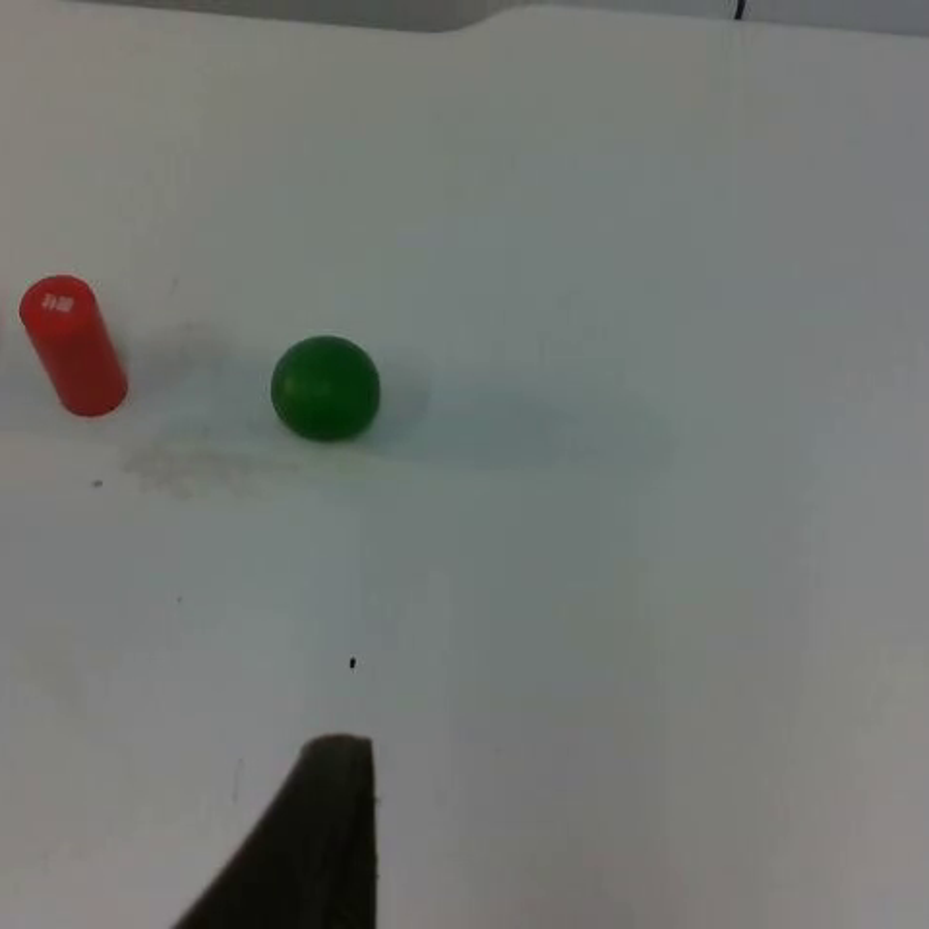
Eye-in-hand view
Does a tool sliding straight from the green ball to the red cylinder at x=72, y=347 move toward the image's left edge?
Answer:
yes
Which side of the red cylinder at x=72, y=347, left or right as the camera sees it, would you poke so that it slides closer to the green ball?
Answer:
left
